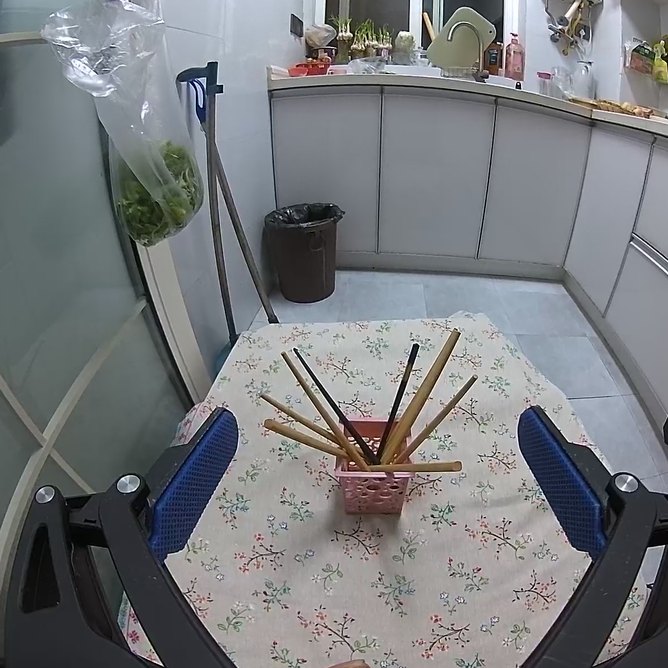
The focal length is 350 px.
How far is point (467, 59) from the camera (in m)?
1.241
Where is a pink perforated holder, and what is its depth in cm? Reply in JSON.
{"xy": [365, 492], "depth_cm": 33.8}
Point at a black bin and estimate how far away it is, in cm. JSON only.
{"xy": [300, 231], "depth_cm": 106.8}
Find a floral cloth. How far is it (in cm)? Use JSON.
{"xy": [450, 588], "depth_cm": 28.7}
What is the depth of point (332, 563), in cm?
31.2
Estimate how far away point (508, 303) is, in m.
1.278
